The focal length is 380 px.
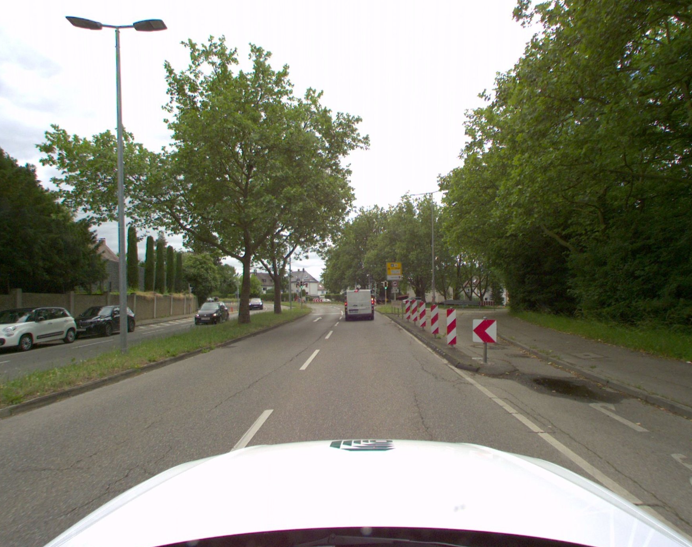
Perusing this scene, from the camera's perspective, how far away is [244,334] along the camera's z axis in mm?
15812

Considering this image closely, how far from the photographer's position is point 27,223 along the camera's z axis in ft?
60.4

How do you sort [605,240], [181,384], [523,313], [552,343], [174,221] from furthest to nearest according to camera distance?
[523,313], [174,221], [605,240], [552,343], [181,384]

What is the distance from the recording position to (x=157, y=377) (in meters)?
7.92

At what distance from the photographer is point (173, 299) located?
39.6 metres

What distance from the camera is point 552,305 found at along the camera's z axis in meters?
22.4

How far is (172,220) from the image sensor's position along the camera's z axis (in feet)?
69.1

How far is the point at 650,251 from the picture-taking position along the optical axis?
12417 millimetres

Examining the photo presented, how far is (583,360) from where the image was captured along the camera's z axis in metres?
8.07

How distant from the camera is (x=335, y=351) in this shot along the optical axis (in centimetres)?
1091

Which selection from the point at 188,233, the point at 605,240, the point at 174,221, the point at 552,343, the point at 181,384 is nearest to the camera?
the point at 181,384

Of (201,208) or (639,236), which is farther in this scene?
(201,208)

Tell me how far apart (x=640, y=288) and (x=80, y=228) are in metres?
28.7

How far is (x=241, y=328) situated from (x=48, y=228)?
1279 centimetres

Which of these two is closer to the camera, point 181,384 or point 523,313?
point 181,384

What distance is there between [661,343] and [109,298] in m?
27.5

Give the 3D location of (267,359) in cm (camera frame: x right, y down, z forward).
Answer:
(-202, 219, 978)

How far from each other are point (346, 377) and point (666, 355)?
6.87 m

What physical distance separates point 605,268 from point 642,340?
219 inches

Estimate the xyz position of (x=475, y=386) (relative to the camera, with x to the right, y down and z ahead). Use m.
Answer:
(2.18, 1.87, 6.28)

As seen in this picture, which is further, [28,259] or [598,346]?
[28,259]

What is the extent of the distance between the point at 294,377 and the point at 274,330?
12423mm

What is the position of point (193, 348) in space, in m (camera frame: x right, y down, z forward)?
(-4.56, 2.22, 11.43)
